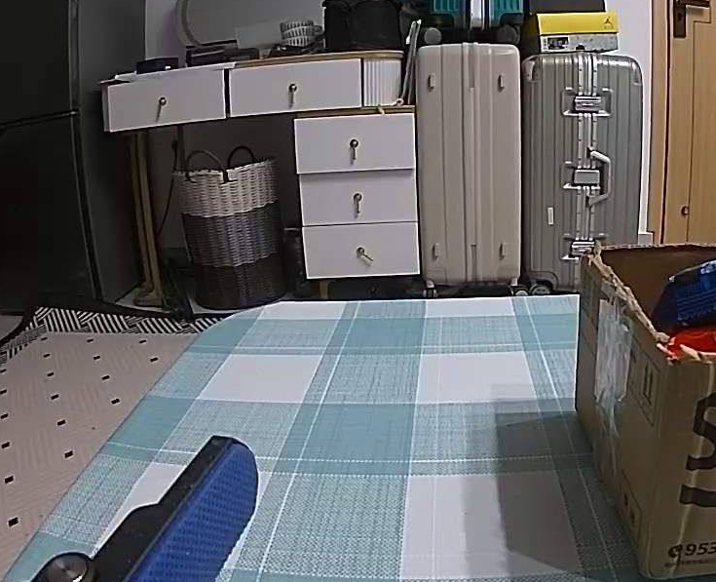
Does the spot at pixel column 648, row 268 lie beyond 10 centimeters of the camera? Yep
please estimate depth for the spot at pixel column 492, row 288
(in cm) 174.4
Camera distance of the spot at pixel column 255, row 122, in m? 2.045
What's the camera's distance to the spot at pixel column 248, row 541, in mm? 265
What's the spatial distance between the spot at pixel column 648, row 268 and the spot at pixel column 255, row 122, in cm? 191.0
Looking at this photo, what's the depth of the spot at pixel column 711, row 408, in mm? 170
